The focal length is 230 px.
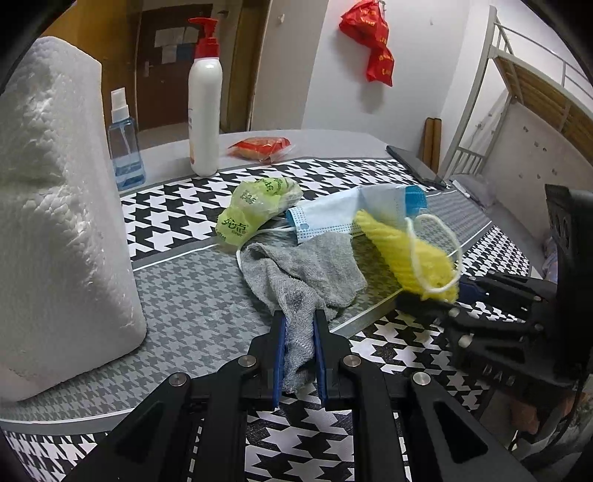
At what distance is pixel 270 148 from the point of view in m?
0.283

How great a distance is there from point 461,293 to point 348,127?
4.988 feet

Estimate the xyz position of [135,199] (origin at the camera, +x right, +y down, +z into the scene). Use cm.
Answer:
(-18.4, -6.6, 20.4)

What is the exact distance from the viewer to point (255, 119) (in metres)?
1.692

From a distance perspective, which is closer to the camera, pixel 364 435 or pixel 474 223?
pixel 364 435

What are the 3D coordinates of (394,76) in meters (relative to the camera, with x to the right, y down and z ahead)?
(0.692, -1.300, 1.142)

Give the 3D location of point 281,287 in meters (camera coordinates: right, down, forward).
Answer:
(-0.010, 0.018, 0.137)

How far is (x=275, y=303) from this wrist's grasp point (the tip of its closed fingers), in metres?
0.017

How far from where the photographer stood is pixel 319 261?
156 millimetres

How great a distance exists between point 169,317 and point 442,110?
2632mm

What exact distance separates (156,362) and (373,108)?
1.755m

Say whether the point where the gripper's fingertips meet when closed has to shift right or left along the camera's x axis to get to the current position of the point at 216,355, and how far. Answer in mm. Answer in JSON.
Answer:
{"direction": "left", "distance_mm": 48}

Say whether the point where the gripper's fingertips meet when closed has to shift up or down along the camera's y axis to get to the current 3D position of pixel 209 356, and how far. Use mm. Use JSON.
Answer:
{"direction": "down", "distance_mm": 23}

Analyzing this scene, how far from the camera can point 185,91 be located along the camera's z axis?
7.901 ft

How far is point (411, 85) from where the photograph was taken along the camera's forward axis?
4.113ft

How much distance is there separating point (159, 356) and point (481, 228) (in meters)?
0.463

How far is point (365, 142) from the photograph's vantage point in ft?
1.527

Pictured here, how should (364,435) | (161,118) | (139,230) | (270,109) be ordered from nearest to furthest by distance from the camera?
(364,435) → (139,230) → (270,109) → (161,118)

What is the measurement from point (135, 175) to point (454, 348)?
349 mm

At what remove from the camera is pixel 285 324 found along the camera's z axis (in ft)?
0.352

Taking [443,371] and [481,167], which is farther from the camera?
[481,167]

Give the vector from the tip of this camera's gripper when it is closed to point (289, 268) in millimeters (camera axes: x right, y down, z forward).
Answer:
(-5, -28, 22)

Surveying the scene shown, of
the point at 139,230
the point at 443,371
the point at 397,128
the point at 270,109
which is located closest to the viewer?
the point at 443,371

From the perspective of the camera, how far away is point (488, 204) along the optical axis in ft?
3.803

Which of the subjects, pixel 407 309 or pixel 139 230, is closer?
pixel 407 309

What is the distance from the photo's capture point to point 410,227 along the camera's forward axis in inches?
5.55

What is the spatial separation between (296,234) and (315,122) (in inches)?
51.33
